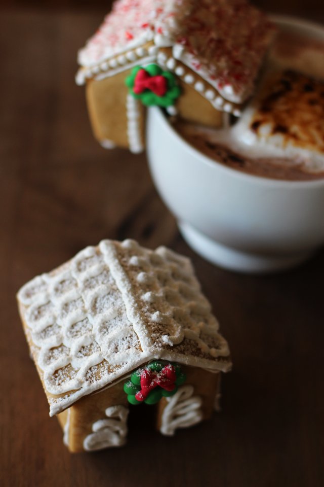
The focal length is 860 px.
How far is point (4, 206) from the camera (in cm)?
34.1
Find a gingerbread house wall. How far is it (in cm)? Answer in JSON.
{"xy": [168, 412], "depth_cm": 26.8}
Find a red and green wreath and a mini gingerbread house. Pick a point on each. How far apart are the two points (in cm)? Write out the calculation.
Red and green wreath: pixel (154, 382), depth ≈ 24.5 cm
Mini gingerbread house: pixel (122, 342), depth ≈ 24.5 cm
Difference across the image ≈ 1.5 cm
Depth difference = 24.5 − 24.5 = 0.0 cm
Distance = √(difference across the image² + depth difference²) = √(1.5² + 0.0²) = 1.5 cm
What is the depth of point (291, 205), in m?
0.284
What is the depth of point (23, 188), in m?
0.349
